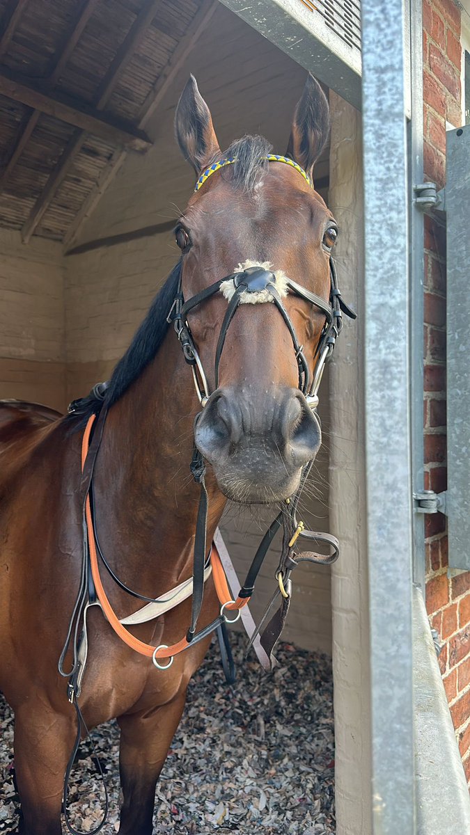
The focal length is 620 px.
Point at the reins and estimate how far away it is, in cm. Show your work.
Pixel: (109, 609)
Edge pixels: (82, 442), (190, 644)
Size in pixels = √((190 − 82)² + (644 − 442)²) = 229 px
True size ≈ 41.1 cm
Depth = focal length × true size ÷ size in pixels = 620 × 41.1 ÷ 229 = 111.3 cm
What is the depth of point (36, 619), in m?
1.164
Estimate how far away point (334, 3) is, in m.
1.041
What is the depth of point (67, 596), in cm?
112.9
